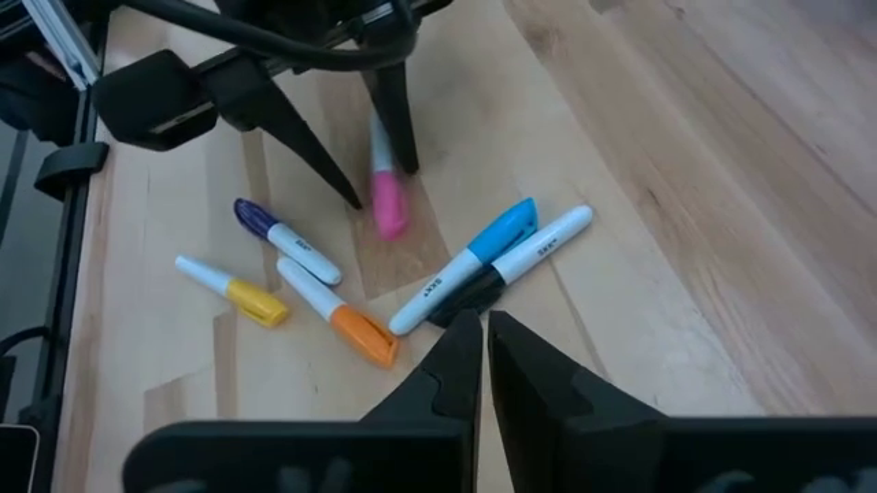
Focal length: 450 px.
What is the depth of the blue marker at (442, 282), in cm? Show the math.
Physical span ~ 8.5 cm
Edge pixels: (389, 326), (534, 210)
Span in pixels = sqrt((534 - 389)**2 + (326 - 210)**2) = 186 px
Distance = focal length * physical span / span in pixels = 450 * 8.5 / 186 = 20.6 cm
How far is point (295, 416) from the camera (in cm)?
20.4
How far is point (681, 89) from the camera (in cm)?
22.1
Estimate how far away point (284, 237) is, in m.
0.24
